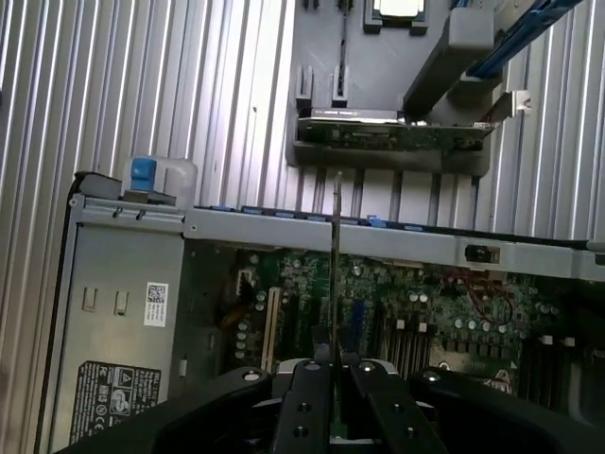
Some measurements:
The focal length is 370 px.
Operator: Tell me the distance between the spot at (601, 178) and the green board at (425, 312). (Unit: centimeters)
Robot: 22.9
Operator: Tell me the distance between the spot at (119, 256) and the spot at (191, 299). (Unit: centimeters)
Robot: 5.2
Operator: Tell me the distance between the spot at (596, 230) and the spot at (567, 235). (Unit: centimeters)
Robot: 2.9
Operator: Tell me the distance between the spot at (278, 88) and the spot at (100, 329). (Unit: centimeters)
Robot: 28.6
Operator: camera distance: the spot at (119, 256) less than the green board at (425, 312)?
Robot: yes
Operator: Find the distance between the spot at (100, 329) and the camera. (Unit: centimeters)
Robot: 21.9
